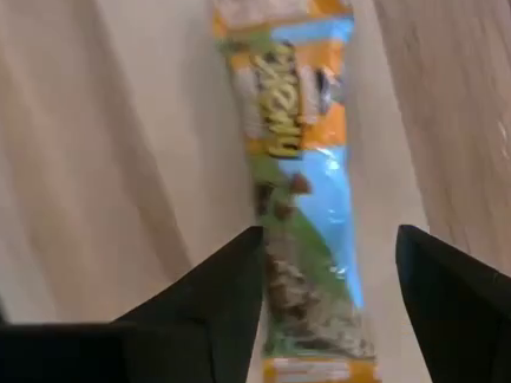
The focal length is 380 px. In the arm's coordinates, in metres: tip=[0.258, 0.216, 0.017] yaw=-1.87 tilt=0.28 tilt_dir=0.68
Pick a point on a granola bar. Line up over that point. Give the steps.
Granola bar: at (306, 186)
Going straight down, the gripper lands at: (336, 228)
Offset right in the picture ≈ -0.009 m
Offset up in the picture ≈ 0.013 m
Picture right, in the arm's axes = (cos(yaw), sin(yaw)) = (cos(-1.87), sin(-1.87)) = (-0.295, -0.956)
Picture up, in the arm's axes = (-sin(yaw), cos(yaw)) = (0.956, -0.295)
Move = offset right * picture right + offset up * picture up = -0.009 * (-0.295, -0.956) + 0.013 * (0.956, -0.295) = (0.015, 0.005) m
Target = tip + move = (0.258, 0.216) + (0.015, 0.005) = (0.273, 0.221) m
Length of the move = sqrt(0.015^2 + 0.005^2) = 0.016 m
Lined up before moving (within 0.02 m)? 0.016 < 0.02, so yes
